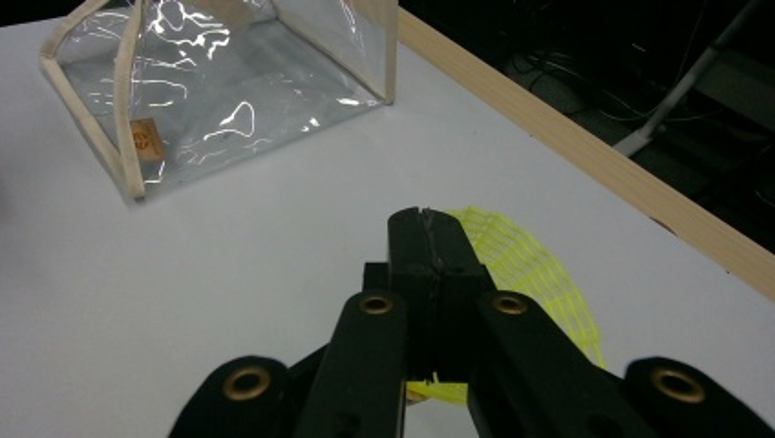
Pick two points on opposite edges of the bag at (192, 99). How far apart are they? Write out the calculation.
Physical size ≈ 28.9 cm
Opposite edges: (63, 99), (392, 99)
Size in pixels = 392 - 63 = 329 px
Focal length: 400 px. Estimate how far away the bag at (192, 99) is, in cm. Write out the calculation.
Depth = focal length * physical size / size in pixels = 400 * 28.9 / 329 = 35.1 cm
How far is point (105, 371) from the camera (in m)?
0.22
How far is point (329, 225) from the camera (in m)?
0.30
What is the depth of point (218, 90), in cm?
37.7
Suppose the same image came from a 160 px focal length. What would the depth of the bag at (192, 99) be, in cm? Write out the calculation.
Depth = focal length * physical size / size in pixels = 160 * 28.9 / 329 = 14.1 cm
